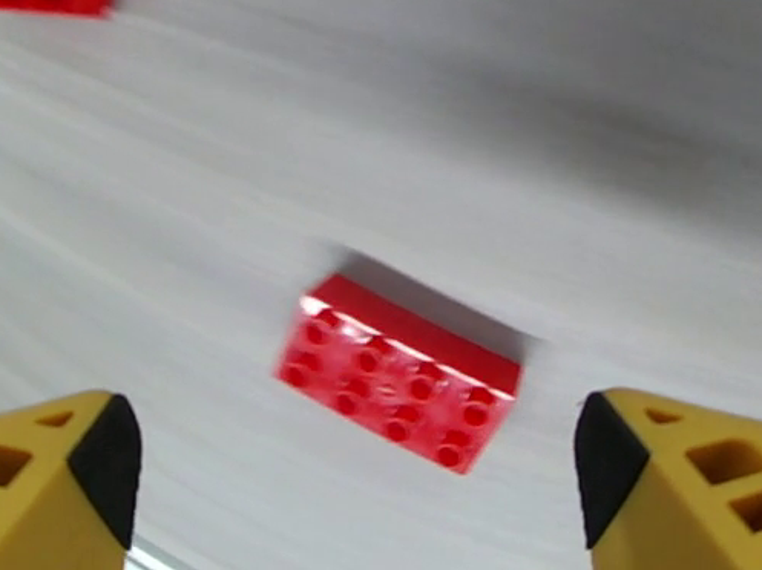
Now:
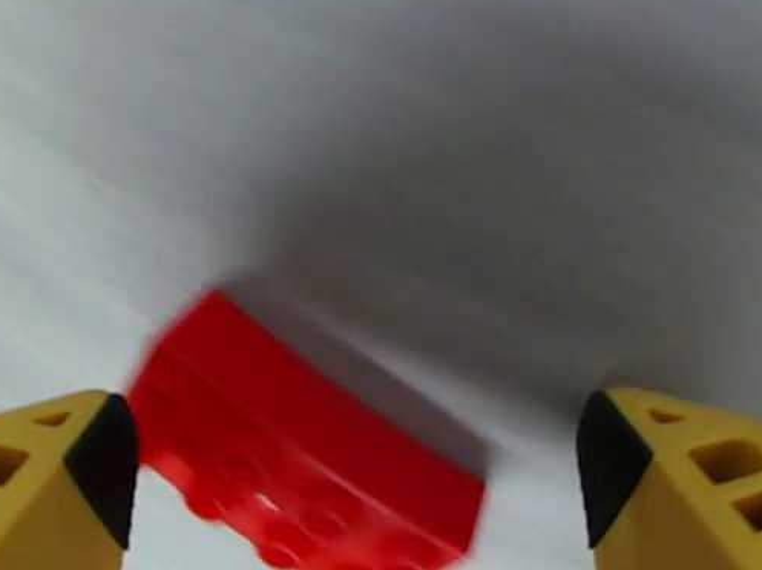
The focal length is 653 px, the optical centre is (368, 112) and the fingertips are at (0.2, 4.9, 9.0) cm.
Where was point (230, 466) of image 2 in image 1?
[360, 377]
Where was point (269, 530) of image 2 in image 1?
[389, 414]
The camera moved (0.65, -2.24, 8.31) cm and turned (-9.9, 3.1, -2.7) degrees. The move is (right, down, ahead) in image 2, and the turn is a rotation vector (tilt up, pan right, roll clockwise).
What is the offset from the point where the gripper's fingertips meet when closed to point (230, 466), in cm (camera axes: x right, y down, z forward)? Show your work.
Same point in image 1: (360, 377)
Lens distortion: too large to triangulate
Estimated depth: about 9.2 cm
Right of the camera: about -2.3 cm
Down from the camera: about 5.8 cm
From the fingertips = (right, down, depth) - fingertips = (-2.3, 5.8, 9.2) - (0.2, 4.9, 9.0) = (-2.5, 0.9, 0.2) cm
Between the fingers? maybe
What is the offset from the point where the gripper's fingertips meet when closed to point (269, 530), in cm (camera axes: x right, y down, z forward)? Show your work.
Same point in image 1: (389, 414)
Lens distortion: too large to triangulate
Estimated depth: about 9.2 cm
Right of the camera: about -1.7 cm
Down from the camera: about 7.2 cm
From the fingertips = (right, down, depth) - fingertips = (-1.7, 7.2, 9.2) - (0.2, 4.9, 9.0) = (-1.9, 2.3, 0.2) cm
Between the fingers? no
